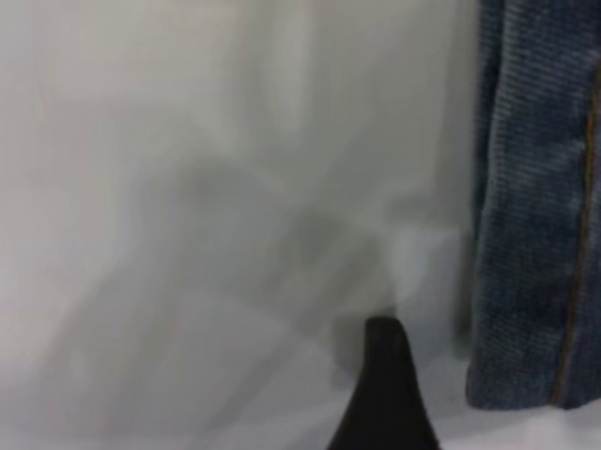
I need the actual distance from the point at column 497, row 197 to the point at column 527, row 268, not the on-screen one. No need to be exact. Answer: Going straight from the point at column 497, row 197 to the point at column 527, row 268 covers 16 mm.
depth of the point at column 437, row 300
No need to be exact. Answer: Along the camera's viewing axis, the point at column 437, row 300 is 125 mm out.
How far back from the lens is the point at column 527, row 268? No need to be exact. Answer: Relative to the camera, the point at column 527, row 268 sits at a depth of 113 mm.
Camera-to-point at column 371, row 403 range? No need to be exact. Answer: The point at column 371, row 403 appears at a camera distance of 91 mm.
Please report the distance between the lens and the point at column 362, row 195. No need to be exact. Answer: The photo places the point at column 362, row 195 at a depth of 112 mm.
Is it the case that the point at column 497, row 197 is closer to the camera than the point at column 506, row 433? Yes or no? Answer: yes
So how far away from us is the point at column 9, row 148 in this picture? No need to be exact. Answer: The range from the camera to the point at column 9, row 148 is 101 mm.
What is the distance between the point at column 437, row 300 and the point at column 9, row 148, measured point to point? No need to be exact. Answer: Going straight from the point at column 437, row 300 to the point at column 9, row 148 covers 88 mm.
